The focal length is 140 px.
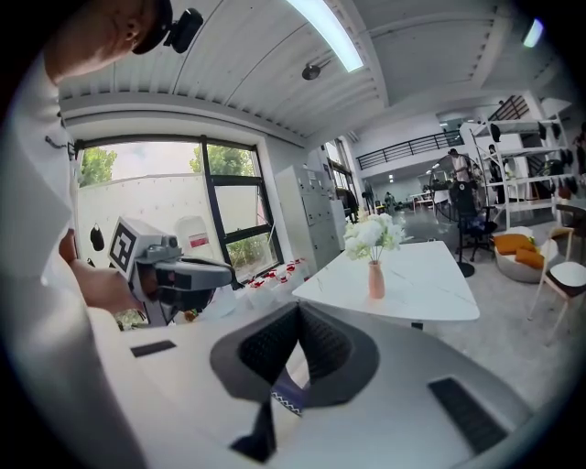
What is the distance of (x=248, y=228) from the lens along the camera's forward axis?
2.046m

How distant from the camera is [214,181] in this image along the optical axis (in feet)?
5.335

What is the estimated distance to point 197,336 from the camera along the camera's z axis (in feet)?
2.958

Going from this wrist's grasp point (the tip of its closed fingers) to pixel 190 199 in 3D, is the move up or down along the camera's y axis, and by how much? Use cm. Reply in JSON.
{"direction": "up", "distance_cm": 46.6}

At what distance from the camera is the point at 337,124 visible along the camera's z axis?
228.9 centimetres

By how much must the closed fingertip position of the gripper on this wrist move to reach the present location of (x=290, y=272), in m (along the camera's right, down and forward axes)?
(-0.085, 0.420, 1.494)

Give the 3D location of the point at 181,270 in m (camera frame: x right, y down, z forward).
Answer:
(-0.141, 0.046, 0.135)

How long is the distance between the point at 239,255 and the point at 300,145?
8.389ft

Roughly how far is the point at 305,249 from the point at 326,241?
0.434 meters

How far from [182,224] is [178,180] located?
85.6 cm

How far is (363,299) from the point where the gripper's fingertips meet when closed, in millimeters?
453

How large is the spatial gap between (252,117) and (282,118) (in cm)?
57.9

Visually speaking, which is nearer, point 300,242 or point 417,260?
point 417,260

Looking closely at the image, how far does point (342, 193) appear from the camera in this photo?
389.1cm

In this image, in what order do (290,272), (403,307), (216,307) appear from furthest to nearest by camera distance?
1. (290,272)
2. (216,307)
3. (403,307)

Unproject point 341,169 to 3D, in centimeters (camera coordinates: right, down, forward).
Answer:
(157.6, -227.8, 463.2)

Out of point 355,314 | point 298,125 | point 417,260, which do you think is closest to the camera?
point 355,314

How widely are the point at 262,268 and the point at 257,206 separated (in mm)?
1044

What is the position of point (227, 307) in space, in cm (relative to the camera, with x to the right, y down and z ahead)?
(-63.4, 66.7, 106.6)

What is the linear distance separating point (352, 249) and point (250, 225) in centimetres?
200.7

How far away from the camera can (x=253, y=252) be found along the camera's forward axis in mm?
2129

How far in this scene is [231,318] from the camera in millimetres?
1068

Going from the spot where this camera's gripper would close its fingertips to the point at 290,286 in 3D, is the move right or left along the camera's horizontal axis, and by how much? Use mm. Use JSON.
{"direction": "left", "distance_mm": 78}

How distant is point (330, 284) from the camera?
62.2 cm

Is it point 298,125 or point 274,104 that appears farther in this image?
point 298,125

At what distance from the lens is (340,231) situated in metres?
2.661
